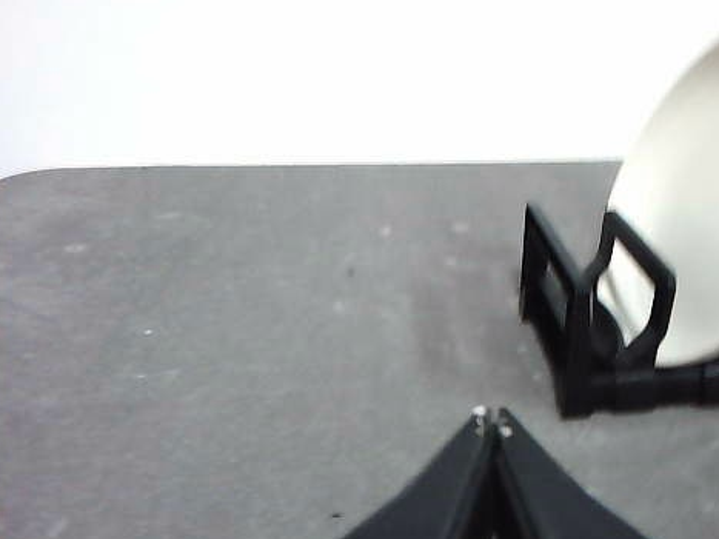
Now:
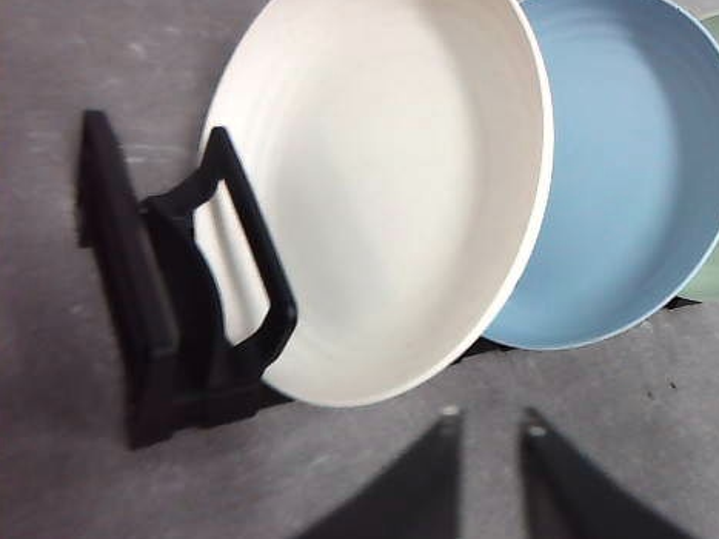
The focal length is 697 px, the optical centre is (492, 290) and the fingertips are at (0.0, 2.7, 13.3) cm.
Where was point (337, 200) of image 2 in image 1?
[702, 241]
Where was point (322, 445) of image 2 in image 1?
[716, 436]
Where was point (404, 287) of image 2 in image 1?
out of view
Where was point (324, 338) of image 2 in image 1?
[703, 330]
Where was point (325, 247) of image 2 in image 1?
[695, 275]
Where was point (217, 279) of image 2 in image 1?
[615, 323]
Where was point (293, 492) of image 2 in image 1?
[692, 461]
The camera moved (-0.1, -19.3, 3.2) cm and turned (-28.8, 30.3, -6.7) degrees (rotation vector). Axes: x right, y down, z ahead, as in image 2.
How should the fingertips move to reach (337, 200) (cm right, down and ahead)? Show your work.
In image 1: (702, 241)
Lens distortion: small
With the camera's turn undone = (702, 241) rotated by (28.8, -30.3, 6.7) degrees = (349, -155)
Disparity in y = -155 - 200 = -355 px
Pixels from centre = -155 - 290 = -445 px
Depth = (focal length * move down - pixels from centre * move ahead) / disparity = (697 * (-19.3) - (-445) * 3.2) / (-355) = (-13452.1 - (-1424)) / (-355) = -12028.1 / (-355) = 33.9 cm
Right of the camera = (x - centre x) * depth / focal length = (337 - 492) * 33.9 / 697 = -7.5 cm
Down from the camera = (y - centre y) * depth / focal length = (200 - 290) * 33.9 / 697 = -4.4 cm
Offset = (right, down, depth) - fingertips = (-7.5, -4.4, 33.9) - (0.0, 2.7, 13.3) = (-7.5, -7.1, 20.6) cm
Would the fingertips close on that exact spot? no
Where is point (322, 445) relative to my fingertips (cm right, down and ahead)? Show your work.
In image 1: (716, 436)
Lens distortion: small
With the camera's turn undone = (716, 436) rotated by (28.8, -30.3, 6.7) degrees = (334, 73)
Disparity in y = 73 - 445 = -372 px
Pixels from centre = 73 - 290 = -217 px
Depth = (focal length * move down - pixels from centre * move ahead) / disparity = (697 * (-19.3) - (-217) * 3.2) / (-372) = (-13452.1 - (-694.4)) / (-372) = -12757.7 / (-372) = 34.3 cm
Right of the camera = (x - centre x) * depth / focal length = (322 - 492) * 34.3 / 697 = -8.4 cm
Down from the camera = (y - centre y) * depth / focal length = (445 - 290) * 34.3 / 697 = 7.6 cm
Offset = (right, down, depth) - fingertips = (-8.4, 7.6, 34.3) - (0.0, 2.7, 13.3) = (-8.4, 4.9, 21.0) cm
Would the fingertips close on that exact spot? no
